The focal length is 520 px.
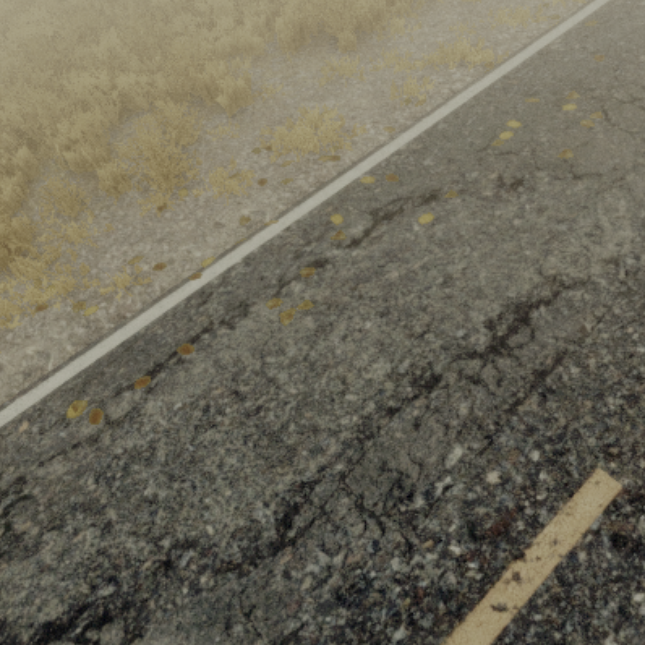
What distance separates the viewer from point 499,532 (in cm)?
306

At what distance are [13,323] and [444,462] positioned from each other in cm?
432

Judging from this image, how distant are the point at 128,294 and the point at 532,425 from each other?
12.6ft

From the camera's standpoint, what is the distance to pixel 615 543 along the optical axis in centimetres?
291

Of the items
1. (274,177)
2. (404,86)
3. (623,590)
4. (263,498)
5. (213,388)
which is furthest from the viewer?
(404,86)

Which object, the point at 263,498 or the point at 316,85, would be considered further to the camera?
the point at 316,85

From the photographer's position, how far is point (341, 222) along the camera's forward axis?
16.6 ft

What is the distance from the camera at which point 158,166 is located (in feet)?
19.5

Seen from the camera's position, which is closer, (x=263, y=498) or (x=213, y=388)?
(x=263, y=498)

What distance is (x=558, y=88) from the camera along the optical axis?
5.78 metres

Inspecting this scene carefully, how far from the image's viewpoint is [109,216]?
605 cm

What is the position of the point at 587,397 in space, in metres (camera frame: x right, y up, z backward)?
(1.84, -0.53, -3.48)

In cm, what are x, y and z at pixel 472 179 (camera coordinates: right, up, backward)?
(148, 140, -510)

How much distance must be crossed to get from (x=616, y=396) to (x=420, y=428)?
4.48 feet

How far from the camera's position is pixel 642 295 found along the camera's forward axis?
3905mm

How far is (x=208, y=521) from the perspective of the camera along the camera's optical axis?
3.46 metres

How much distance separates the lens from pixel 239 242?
17.4 feet

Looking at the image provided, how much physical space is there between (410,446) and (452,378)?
624 millimetres

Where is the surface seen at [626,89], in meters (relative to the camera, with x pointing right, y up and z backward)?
(3.26, 2.48, -5.53)

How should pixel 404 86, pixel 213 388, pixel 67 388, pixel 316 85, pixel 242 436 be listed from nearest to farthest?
pixel 242 436 < pixel 213 388 < pixel 67 388 < pixel 404 86 < pixel 316 85

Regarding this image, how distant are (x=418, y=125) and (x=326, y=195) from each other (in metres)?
1.44

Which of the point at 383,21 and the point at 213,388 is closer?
the point at 213,388

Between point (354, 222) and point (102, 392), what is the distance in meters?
2.71
